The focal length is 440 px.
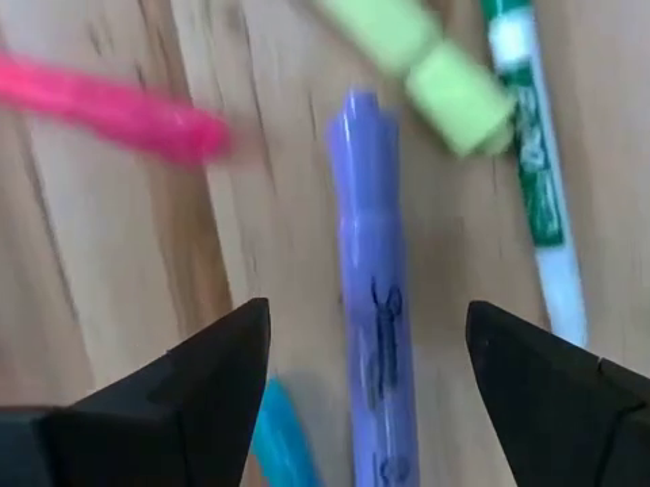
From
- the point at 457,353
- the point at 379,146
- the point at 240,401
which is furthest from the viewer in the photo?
the point at 457,353

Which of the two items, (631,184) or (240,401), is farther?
(631,184)

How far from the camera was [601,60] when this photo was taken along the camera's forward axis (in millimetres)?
120

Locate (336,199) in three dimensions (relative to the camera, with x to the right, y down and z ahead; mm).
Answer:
(3, -12, 123)

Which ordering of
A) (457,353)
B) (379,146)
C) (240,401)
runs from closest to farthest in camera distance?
(240,401), (379,146), (457,353)

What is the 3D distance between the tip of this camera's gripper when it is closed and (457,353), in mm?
35

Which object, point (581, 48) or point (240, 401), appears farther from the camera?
point (581, 48)

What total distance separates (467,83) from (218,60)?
0.065m

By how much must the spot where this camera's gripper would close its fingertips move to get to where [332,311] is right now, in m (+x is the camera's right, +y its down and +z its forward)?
(-0.011, 0.000, 0.018)

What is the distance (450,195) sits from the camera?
4.86 inches

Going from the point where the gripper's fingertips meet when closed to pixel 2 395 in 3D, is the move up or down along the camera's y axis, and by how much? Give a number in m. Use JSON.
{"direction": "down", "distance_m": 0.024}

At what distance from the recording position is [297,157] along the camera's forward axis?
0.122 metres

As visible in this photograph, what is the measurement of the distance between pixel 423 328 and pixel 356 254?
0.115ft

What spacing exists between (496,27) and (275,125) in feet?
0.203

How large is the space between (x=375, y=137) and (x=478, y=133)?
2.5 centimetres

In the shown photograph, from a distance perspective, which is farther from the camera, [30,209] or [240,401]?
[30,209]

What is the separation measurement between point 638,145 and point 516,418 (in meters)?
0.091

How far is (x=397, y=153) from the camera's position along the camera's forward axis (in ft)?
0.370

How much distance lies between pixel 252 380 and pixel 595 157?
112mm

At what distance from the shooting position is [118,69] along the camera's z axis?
4.64 inches

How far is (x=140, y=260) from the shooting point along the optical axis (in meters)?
0.124

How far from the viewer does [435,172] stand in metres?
0.123

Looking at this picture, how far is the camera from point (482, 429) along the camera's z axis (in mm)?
132

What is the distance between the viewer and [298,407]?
0.427 ft

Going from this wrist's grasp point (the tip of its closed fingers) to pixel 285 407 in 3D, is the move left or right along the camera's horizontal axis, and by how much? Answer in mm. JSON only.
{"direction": "left", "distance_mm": 25}

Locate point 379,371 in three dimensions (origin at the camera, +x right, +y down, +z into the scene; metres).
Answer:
(0.014, 0.033, 0.112)

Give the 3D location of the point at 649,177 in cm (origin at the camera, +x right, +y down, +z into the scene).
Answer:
(9.5, -1.9, 12.4)
